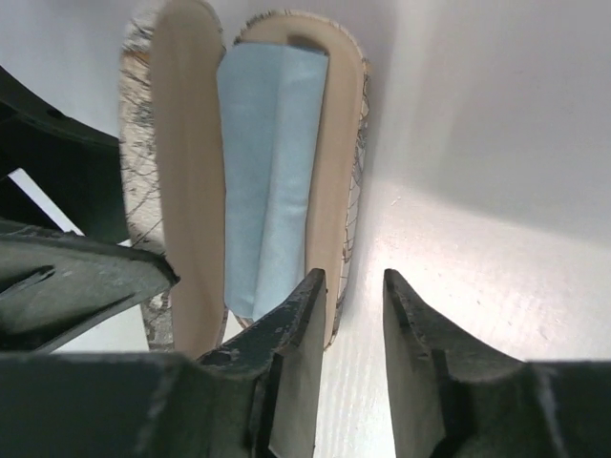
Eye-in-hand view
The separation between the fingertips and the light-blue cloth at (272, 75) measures 83 millimeters.
